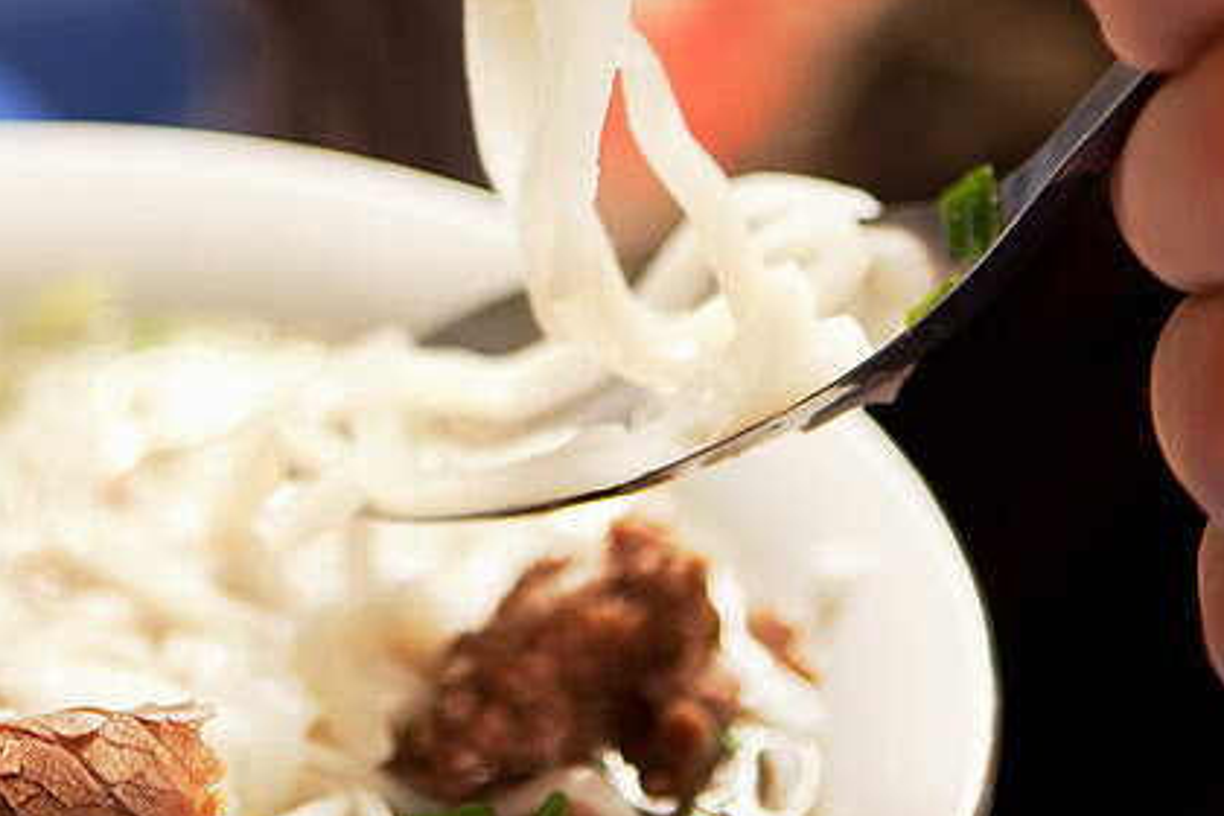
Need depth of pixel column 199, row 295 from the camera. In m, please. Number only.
0.491
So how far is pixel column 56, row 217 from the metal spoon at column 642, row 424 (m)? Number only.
0.116
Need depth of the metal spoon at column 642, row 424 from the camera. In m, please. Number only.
0.401
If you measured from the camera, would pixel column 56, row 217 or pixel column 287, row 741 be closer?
pixel column 287, row 741
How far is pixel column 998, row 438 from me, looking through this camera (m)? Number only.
0.560
